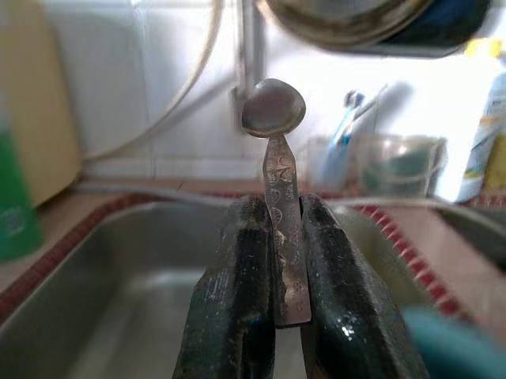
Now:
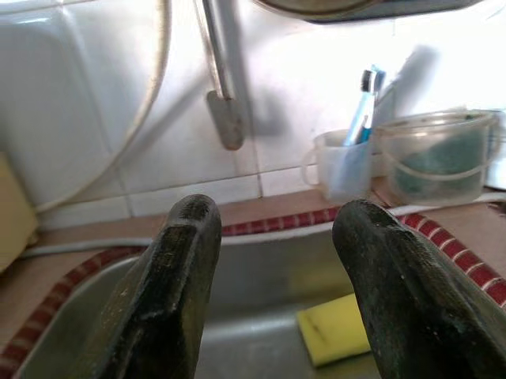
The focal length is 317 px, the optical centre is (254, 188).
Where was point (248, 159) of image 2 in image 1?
[253, 146]
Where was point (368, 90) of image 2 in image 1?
[350, 106]
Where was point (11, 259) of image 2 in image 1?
[63, 187]
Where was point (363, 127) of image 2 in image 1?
[344, 134]
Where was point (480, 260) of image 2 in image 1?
[406, 238]
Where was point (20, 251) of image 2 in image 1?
[69, 183]
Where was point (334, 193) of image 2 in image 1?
[316, 181]
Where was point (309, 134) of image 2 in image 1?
[306, 134]
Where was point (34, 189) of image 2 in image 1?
[83, 140]
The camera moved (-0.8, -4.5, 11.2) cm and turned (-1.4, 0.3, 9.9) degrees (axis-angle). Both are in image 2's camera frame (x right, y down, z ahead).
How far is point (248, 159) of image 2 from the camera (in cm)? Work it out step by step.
Match in image 1: (253, 146)
Lens distortion: small
Corrected for the turn = (253, 146) rotated by (1.4, -0.3, -9.9) degrees = (243, 139)
Parallax in y = 139 − 159 = -20 px
Pixels from centre = 139 − 188 = -49 px
Depth = (focal length × move down − pixels from centre × move ahead) / parallax = (317 × (-4.5) − (-49) × 11.2) / (-20) = (-1426.5 − (-548.8)) / (-20) = -877.7 / (-20) = 43.9 cm
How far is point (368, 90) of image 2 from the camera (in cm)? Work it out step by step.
Match in image 1: (350, 106)
Lens distortion: small
Corrected for the turn = (350, 106) rotated by (1.4, -0.3, -9.9) degrees = (333, 83)
Parallax in x = 333 − 368 = -35 px
Pixels from centre = 333 − 254 = 79 px
Depth = (focal length × move right − pixels from centre × move ahead) / parallax = (317 × (-0.8) − 79 × 11.2) / (-35) = (-253.6 − 884.8) / (-35) = -1138.4 / (-35) = 32.5 cm
